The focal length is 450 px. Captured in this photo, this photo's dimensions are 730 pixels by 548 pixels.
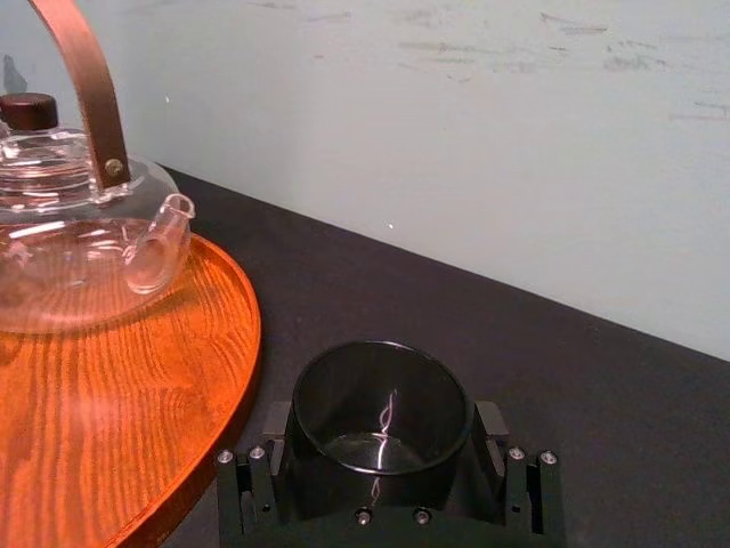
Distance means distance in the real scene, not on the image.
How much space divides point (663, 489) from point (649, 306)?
0.15m

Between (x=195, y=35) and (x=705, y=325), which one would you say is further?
(x=195, y=35)

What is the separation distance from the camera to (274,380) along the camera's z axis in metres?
0.25

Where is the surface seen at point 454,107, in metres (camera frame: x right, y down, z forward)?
(0.065, -0.129, 0.334)

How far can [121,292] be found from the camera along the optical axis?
10.12 inches

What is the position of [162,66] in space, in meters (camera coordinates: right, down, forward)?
(-0.219, -0.228, 0.475)

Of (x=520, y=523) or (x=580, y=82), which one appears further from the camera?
(x=580, y=82)

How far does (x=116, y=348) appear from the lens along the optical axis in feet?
0.85

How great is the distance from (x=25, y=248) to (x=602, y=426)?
32.2 cm

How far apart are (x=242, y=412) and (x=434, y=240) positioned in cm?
22.7

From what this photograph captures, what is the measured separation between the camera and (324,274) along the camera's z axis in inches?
13.86

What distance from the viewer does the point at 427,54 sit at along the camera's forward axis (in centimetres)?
32.8

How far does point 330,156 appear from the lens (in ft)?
1.34

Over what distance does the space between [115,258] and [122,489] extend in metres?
0.12

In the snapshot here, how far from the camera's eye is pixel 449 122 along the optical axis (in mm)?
340

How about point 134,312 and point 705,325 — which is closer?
point 134,312

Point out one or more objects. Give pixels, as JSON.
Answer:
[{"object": "short smoky-brown glass tumbler", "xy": [381, 402]}]

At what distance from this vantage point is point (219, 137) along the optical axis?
0.47m
